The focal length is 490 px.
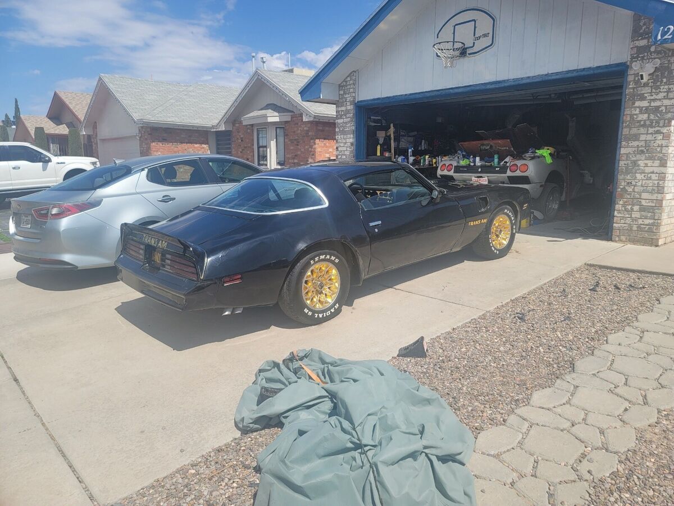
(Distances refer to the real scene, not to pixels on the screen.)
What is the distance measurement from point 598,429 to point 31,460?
334 centimetres

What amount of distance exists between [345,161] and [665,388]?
13.4 feet

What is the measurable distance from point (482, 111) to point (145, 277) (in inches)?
520

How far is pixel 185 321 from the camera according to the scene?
16.1 ft

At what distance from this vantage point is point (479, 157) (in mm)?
11484

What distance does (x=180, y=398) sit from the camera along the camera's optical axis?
3463mm

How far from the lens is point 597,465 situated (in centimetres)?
260

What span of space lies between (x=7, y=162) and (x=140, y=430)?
1340cm

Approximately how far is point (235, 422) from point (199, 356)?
1167 mm

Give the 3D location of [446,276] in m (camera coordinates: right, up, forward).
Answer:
(1.40, -0.30, 6.23)

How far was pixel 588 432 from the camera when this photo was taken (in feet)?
9.55

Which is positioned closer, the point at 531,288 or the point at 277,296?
the point at 277,296

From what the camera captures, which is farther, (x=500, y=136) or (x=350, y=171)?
(x=500, y=136)

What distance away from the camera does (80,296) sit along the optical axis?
5840mm

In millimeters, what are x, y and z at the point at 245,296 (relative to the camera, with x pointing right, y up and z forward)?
(-782, -368, 4180)

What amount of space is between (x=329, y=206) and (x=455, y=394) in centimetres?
228

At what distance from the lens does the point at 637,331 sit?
14.4 feet

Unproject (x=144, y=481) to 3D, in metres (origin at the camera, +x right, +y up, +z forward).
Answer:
(-1.03, -1.22, 2.61)

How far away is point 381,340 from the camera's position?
434cm

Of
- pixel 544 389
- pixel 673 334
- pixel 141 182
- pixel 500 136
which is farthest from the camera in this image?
pixel 500 136

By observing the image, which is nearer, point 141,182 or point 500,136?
point 141,182

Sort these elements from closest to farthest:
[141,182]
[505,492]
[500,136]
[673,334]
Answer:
[505,492] → [673,334] → [141,182] → [500,136]

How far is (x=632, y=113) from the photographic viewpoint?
7.50 m
